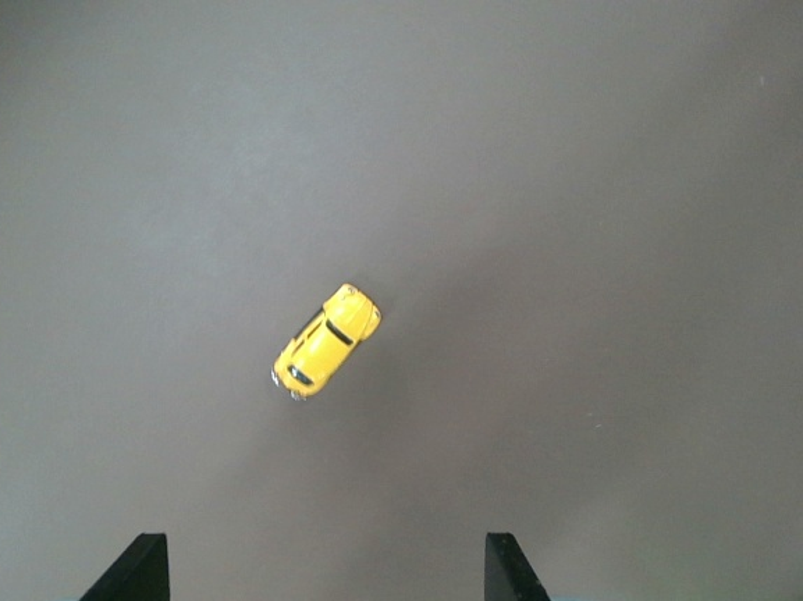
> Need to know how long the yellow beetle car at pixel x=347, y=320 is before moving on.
10.8 centimetres
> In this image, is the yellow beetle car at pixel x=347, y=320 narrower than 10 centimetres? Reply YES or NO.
YES
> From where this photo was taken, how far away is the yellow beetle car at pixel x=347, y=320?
46.3 centimetres
